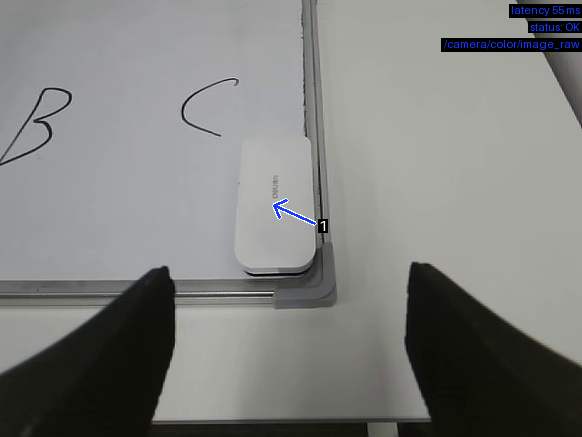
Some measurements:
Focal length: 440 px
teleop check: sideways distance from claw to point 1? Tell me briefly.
It's 0.8 cm to the left.
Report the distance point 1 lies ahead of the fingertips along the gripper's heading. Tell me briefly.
About 21.4 cm, forward only.
